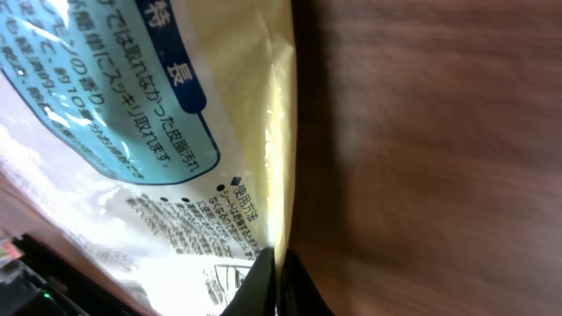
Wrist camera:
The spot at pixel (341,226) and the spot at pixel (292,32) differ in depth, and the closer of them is the spot at pixel (292,32).
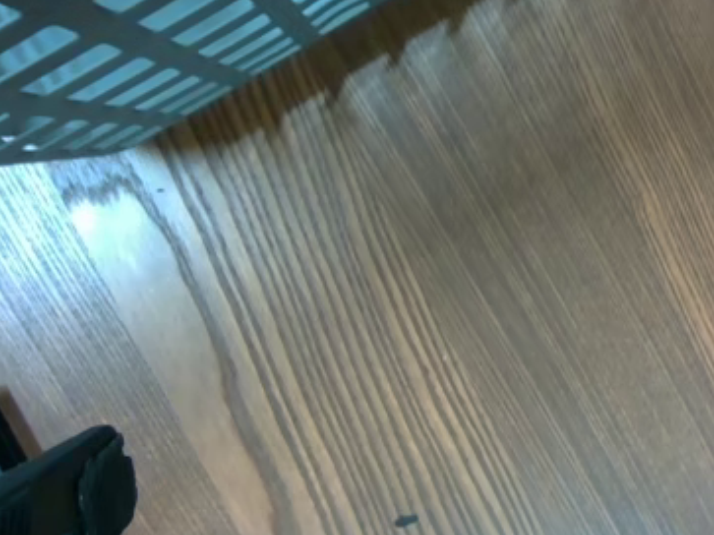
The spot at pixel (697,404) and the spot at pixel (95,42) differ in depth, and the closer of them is the spot at pixel (95,42).
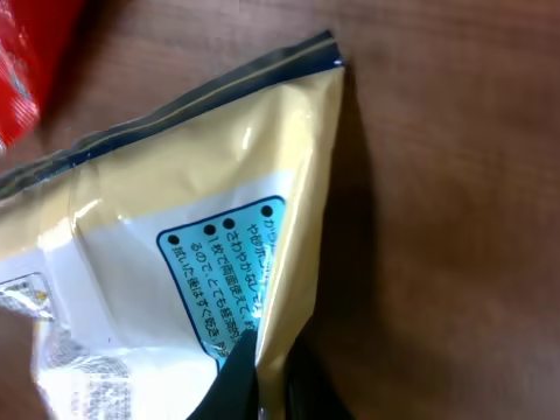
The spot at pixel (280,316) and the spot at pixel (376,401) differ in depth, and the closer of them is the spot at pixel (280,316).
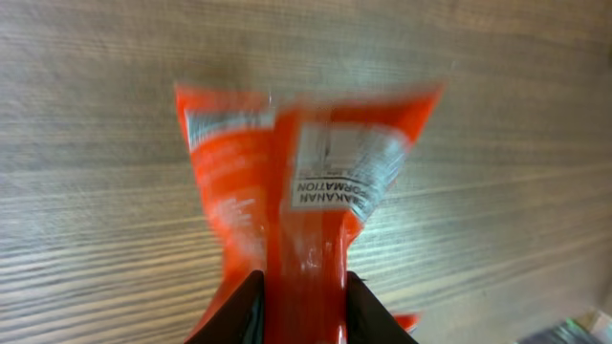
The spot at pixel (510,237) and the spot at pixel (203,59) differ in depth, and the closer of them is the spot at pixel (203,59).
